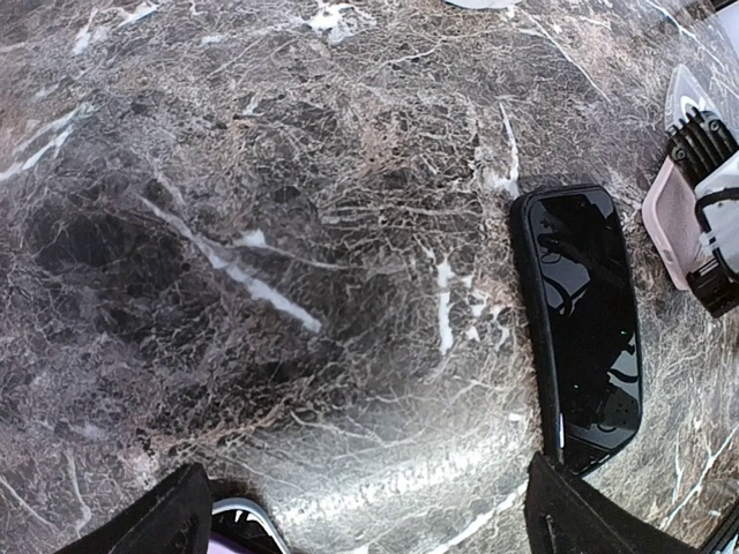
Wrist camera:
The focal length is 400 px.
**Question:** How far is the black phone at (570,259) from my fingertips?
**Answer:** 14.2 cm away.

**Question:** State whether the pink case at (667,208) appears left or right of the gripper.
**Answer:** Looks like right.

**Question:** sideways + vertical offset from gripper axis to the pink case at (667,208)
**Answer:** The sideways and vertical offset from the gripper's axis to the pink case at (667,208) is 21.3 cm to the right and 4.4 cm up.

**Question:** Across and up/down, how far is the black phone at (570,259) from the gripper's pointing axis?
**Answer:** The gripper should go 9.8 cm to the right and 2.6 cm up.

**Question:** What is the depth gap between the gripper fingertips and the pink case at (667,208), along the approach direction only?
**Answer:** About 15.8 cm, forward only.

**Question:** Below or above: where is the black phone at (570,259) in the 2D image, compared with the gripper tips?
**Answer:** In the 2D image, the black phone at (570,259) is above the gripper tips.

